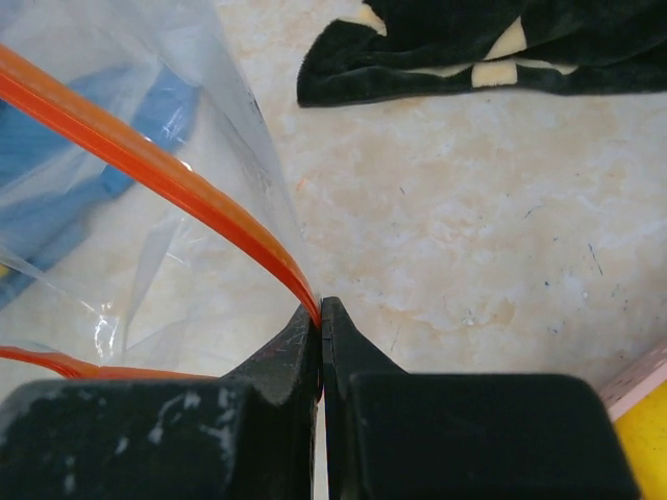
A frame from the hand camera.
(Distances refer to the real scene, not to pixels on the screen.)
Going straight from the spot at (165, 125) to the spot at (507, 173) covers 33.9 cm.
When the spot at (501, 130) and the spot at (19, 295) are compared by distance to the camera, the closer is the spot at (501, 130).
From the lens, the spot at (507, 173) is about 32.9 cm away.
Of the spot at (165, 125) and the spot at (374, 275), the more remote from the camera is the spot at (165, 125).
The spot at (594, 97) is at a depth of 33.1 cm.
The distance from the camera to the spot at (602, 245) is 29.5 cm.
